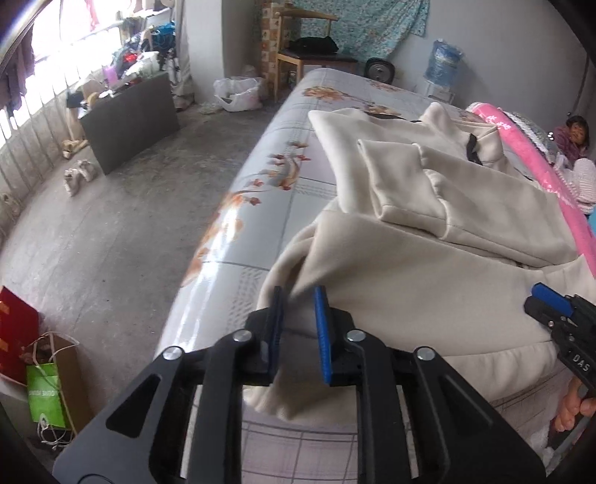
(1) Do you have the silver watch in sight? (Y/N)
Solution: N
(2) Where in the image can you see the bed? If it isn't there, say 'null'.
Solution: (x=261, y=209)
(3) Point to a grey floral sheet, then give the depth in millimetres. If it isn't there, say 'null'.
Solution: (x=290, y=171), 214mm
